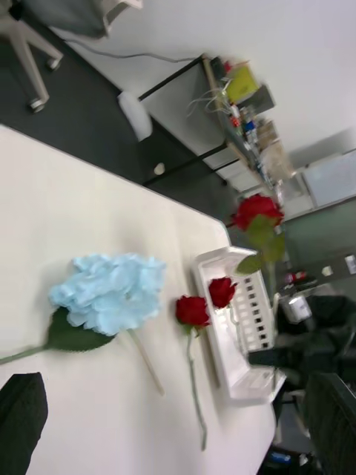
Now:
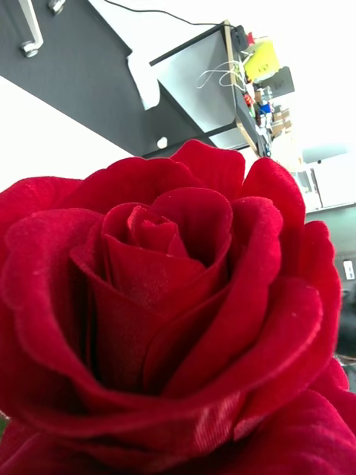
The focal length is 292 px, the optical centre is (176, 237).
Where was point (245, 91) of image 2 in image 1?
[229, 114]
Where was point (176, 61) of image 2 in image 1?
[163, 95]
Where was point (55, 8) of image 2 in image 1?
[53, 66]
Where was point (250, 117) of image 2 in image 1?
[237, 136]
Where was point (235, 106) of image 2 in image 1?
[223, 128]
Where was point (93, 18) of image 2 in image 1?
[84, 68]
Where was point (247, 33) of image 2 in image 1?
[223, 63]
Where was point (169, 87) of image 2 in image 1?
[159, 118]
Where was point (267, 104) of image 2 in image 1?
[251, 121]
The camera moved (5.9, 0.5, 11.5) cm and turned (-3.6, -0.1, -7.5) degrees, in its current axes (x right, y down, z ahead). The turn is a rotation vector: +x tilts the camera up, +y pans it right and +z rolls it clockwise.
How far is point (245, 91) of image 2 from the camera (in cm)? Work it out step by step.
In image 1: (229, 114)
Lens distortion: small
Without the rotation = (229, 114) rotated by (3.6, 0.1, 7.5) degrees = (248, 100)
Parallax in y = 100 − 91 = 9 px, too small to triangulate
Depth by eye ≈ 190.5 cm
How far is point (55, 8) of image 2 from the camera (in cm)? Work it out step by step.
In image 1: (53, 66)
Lens distortion: too large to triangulate
Depth by eye ≈ 147.7 cm
